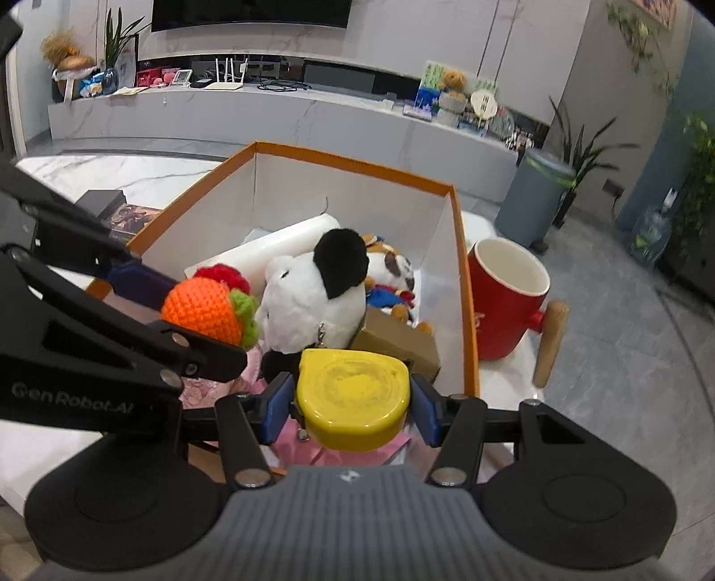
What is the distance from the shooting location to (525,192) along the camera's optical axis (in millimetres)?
1104

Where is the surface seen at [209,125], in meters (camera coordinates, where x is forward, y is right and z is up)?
(1.447, -0.772, 0.914)

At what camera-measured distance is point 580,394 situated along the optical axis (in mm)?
718

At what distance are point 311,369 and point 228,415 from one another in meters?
0.043

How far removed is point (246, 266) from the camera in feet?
0.825

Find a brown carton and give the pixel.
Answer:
(397, 344)

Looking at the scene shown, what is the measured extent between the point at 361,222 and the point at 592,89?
187.6 cm

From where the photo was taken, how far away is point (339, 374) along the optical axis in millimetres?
116

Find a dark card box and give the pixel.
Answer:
(103, 201)

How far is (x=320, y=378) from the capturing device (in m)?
0.114

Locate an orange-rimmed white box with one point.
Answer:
(452, 233)

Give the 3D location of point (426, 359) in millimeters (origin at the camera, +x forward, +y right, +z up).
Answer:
(196, 46, -40)

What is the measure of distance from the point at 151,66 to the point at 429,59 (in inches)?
69.15

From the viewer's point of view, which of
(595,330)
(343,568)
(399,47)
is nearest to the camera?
(343,568)

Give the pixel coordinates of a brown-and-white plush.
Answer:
[389,264]

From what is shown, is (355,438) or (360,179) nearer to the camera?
(355,438)

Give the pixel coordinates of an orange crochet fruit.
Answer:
(201, 308)

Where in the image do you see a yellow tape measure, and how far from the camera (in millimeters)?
(352, 397), 108 millimeters

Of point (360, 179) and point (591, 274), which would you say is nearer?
point (360, 179)

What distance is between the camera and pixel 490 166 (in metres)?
1.377

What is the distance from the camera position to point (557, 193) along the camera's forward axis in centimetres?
104.6

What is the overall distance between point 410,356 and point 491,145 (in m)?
1.475

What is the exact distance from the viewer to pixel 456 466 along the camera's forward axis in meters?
0.057
